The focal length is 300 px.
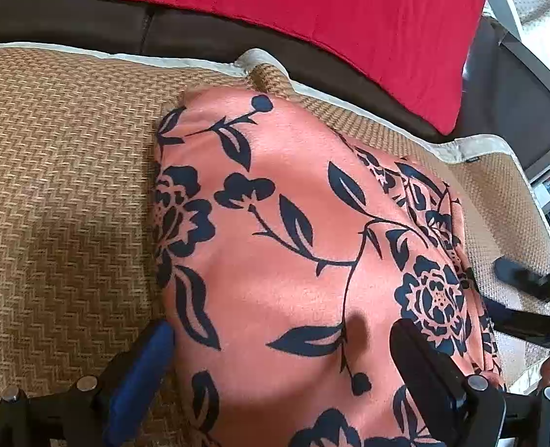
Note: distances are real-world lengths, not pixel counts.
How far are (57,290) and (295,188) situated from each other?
140 mm

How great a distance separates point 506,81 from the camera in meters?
0.710

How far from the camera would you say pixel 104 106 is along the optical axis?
198 millimetres

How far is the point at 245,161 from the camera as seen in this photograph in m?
0.151

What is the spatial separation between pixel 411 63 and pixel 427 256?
472 millimetres

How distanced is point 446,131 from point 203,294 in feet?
2.357

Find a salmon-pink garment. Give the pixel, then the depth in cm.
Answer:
[305,276], 12.9 cm

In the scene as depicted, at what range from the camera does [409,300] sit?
0.147 m

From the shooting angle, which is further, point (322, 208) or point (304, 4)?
point (304, 4)

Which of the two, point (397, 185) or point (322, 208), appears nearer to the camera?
point (322, 208)

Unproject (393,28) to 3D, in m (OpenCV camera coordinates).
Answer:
(0.203, -0.346, 0.414)

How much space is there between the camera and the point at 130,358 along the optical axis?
0.081 m

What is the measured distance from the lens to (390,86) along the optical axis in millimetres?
476

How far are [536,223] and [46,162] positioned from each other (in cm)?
86.4

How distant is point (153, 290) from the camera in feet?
0.516

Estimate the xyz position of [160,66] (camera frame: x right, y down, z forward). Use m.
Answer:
(-0.131, -0.181, 0.291)

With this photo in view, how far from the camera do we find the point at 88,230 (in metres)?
0.153

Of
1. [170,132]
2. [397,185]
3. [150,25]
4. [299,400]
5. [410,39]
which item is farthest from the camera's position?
[410,39]

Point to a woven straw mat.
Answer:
(14,198)
